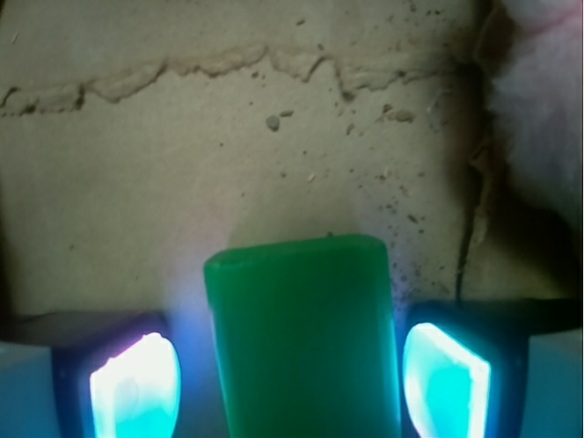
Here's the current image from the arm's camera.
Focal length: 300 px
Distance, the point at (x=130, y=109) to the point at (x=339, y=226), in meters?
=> 0.049 m.
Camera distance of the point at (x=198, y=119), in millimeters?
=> 61 mm.
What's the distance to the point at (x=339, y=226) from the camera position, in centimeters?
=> 6.2 cm.
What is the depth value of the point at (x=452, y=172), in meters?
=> 0.063 m.
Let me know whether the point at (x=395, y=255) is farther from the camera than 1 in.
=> Yes.
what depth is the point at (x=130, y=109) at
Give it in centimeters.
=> 6.0 cm.
